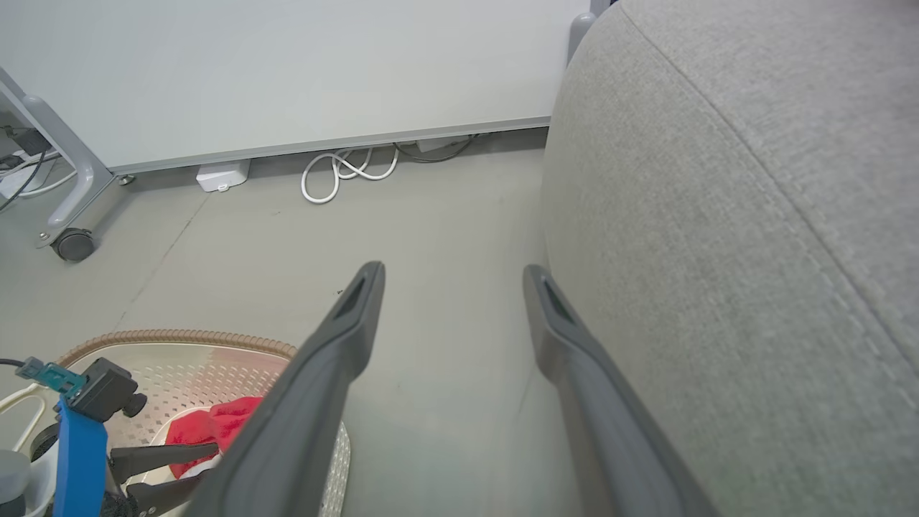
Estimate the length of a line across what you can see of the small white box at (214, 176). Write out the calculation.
True size ≈ 9.9 cm
Opposite edges: (196, 179), (247, 173)
Size in the image = √((247 − 196)² + (179 − 173)²) = 51 px
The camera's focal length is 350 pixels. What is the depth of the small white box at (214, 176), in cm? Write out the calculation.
Depth = focal length × true size / size in the image = 350 × 9.9 / 51 = 67.9 cm
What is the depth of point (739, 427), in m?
0.104
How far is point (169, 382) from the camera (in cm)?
36.1
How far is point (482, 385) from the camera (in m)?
0.416
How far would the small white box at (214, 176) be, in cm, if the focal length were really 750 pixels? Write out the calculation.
Depth = focal length × true size / size in the image = 750 × 9.9 / 51 = 145.6 cm
